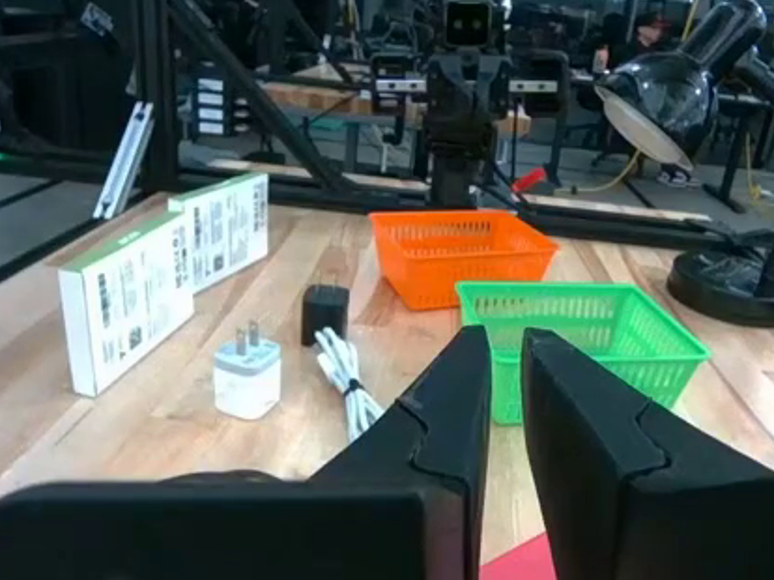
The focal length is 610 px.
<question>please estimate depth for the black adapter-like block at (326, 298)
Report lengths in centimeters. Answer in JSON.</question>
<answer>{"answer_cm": 45.5}</answer>
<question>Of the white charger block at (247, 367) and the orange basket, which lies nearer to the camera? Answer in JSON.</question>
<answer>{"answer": "white charger block"}</answer>
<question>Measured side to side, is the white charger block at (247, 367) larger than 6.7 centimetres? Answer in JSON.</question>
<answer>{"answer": false}</answer>
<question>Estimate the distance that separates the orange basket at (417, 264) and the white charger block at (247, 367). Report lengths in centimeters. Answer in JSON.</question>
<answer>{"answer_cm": 19.0}</answer>
